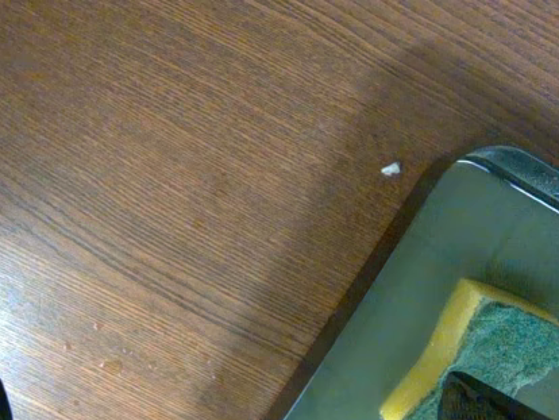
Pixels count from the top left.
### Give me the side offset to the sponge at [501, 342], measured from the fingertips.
Right by 13.8 centimetres

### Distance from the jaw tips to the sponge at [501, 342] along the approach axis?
10.4 centimetres

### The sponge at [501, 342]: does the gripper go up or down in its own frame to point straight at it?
Down

